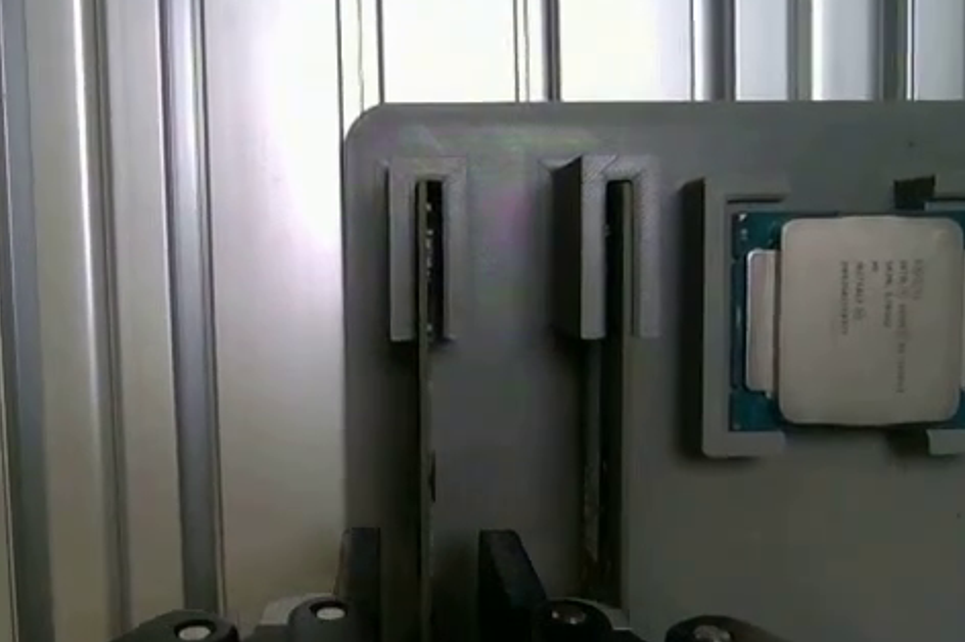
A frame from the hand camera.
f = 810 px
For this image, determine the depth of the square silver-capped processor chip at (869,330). I'd say 16.1 centimeters.
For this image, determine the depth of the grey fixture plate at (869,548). I'd say 17.7 centimeters.
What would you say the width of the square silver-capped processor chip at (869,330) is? Close to 3.7 centimeters.
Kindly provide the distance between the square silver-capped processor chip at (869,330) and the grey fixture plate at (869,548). My estimate is 5.2 centimeters.
